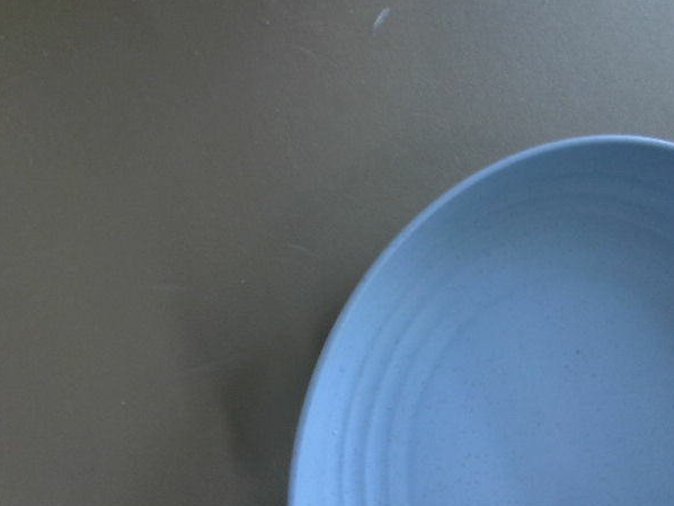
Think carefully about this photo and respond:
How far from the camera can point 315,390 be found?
0.145 metres

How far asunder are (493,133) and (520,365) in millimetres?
86

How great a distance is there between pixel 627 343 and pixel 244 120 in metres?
0.163

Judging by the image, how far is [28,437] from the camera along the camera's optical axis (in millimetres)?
156

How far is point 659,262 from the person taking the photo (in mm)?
197

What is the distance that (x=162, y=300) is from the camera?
0.167 meters

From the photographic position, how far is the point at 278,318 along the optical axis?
0.175 meters

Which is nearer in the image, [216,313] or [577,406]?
[216,313]

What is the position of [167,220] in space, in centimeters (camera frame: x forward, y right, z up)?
(16.8, -5.5, 1.1)

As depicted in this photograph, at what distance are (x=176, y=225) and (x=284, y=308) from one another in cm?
4.4

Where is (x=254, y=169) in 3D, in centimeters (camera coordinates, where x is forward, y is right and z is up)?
(17.5, -2.8, 2.8)

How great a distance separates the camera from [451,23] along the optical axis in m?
0.194

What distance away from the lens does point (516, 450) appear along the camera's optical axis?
0.187m

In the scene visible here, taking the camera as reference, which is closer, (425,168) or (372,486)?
(372,486)

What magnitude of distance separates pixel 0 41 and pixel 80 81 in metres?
0.026

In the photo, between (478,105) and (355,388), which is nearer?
(355,388)

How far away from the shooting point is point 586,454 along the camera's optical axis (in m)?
0.193

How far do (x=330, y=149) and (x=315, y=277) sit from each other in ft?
0.147

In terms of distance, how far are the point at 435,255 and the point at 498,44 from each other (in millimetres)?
88

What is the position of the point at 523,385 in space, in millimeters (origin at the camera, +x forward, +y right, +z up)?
(189, 67, -48)

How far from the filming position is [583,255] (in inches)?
7.60
